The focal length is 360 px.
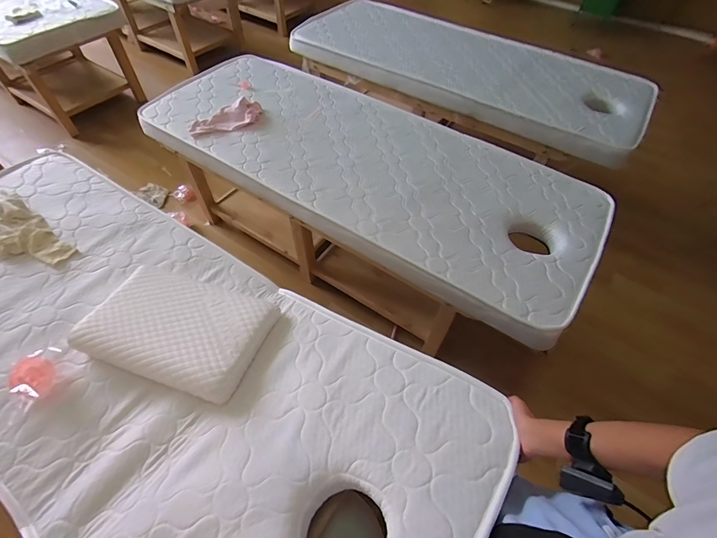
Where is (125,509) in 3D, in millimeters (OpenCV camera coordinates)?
(-443, 457, 689)

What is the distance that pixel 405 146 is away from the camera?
4.917ft

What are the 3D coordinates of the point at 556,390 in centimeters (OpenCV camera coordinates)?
(84.9, 52.0, 155.4)

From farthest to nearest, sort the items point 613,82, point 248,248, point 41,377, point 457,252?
point 613,82
point 248,248
point 457,252
point 41,377

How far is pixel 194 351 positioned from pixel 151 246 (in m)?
0.47

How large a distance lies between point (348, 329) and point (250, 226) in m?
1.21

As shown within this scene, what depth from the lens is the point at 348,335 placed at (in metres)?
0.87

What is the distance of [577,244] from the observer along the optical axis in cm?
124.4

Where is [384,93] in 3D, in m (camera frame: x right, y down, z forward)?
(0.145, -1.001, 2.067)

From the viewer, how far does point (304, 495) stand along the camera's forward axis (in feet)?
2.15

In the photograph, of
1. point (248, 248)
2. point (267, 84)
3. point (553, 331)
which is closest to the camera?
point (553, 331)

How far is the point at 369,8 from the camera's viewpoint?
2344 mm

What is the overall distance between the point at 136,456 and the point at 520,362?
4.759ft

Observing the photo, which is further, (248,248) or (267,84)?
(248,248)

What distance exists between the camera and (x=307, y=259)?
5.764 feet

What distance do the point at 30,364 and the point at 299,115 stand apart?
1.28 metres

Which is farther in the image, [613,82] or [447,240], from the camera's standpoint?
[613,82]

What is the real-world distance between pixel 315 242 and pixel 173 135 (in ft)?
2.37

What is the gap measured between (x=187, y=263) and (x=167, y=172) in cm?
154.8

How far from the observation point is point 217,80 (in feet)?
5.73

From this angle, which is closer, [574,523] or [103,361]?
[574,523]

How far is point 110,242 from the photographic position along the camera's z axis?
113.1 cm

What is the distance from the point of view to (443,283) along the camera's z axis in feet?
3.66
